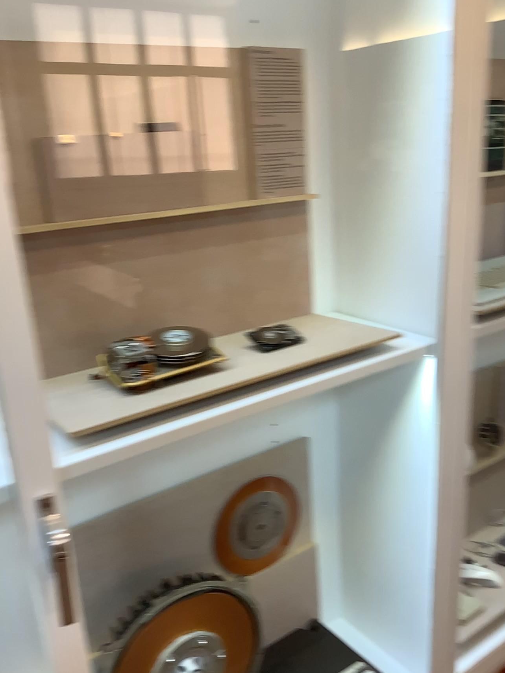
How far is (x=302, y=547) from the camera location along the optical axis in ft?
5.77

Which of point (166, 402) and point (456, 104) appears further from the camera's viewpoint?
point (456, 104)

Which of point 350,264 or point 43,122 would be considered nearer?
point 43,122

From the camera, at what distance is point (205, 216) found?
1.36 m

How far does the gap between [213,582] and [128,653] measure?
0.79ft

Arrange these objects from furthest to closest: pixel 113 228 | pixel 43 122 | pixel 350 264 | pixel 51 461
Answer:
1. pixel 350 264
2. pixel 113 228
3. pixel 43 122
4. pixel 51 461

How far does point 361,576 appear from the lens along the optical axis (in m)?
1.80

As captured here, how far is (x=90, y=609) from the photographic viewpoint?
55.3 inches

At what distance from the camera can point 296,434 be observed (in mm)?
1658

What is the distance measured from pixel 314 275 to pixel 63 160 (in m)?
0.64

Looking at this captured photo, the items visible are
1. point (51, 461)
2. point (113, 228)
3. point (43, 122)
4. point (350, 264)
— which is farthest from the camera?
point (350, 264)

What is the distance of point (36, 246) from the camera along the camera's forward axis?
1.17m

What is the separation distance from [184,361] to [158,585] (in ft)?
2.14

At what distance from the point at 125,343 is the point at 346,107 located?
2.53ft

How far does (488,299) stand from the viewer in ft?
4.91

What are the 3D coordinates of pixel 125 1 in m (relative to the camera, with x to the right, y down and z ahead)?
(-0.24, -0.62, 1.17)

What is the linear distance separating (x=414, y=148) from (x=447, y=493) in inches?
30.5

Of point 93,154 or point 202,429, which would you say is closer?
point 202,429

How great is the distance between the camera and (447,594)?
5.10 feet

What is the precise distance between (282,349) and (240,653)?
74cm

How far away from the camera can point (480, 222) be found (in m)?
1.85

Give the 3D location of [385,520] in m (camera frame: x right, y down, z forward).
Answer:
(0.35, 0.48, 1.65)

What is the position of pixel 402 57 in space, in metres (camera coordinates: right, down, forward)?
(0.32, -0.59, 1.32)
